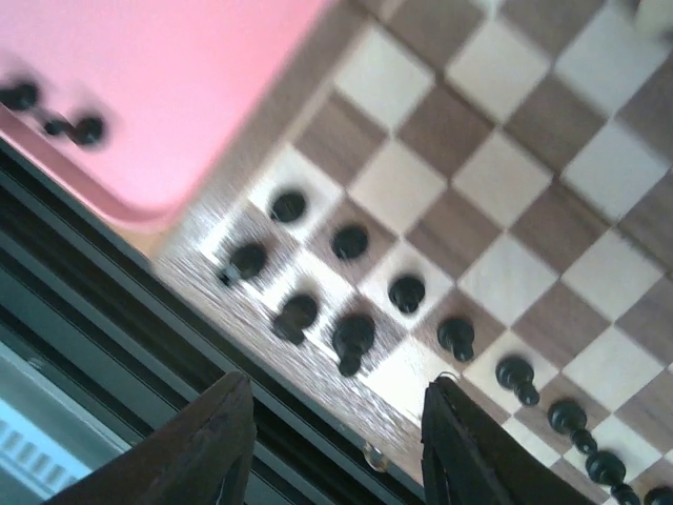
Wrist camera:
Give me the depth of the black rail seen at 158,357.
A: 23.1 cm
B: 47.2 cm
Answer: A
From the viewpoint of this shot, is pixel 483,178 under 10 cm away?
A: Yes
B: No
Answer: B
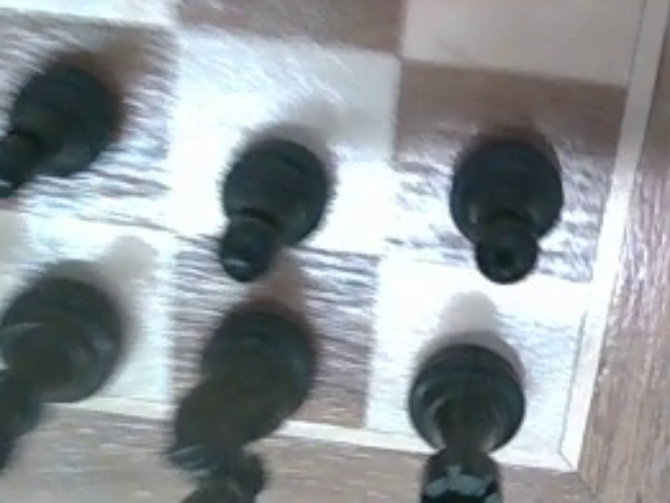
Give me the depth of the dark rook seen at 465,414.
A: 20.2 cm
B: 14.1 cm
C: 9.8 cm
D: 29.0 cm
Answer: B
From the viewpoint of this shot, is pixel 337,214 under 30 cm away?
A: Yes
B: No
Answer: A
